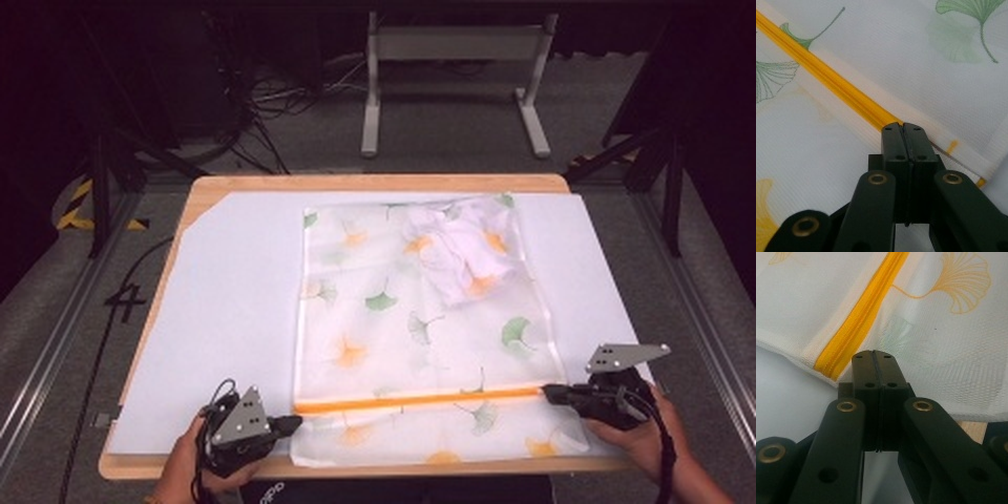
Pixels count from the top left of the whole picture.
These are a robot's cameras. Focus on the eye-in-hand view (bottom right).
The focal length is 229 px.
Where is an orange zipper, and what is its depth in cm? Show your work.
Position in the image: (860, 317)
Edge pixels: (853, 305), (874, 319)
Span in the image = sqrt((874 - 853)**2 + (319 - 305)**2) = 25 px
True span ~ 1.4 cm
Depth = focal length * true span / span in the image = 229 * 1.4 / 25 = 12.8 cm
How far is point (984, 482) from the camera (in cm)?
4.8
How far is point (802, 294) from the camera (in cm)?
13.5
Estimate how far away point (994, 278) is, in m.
0.131
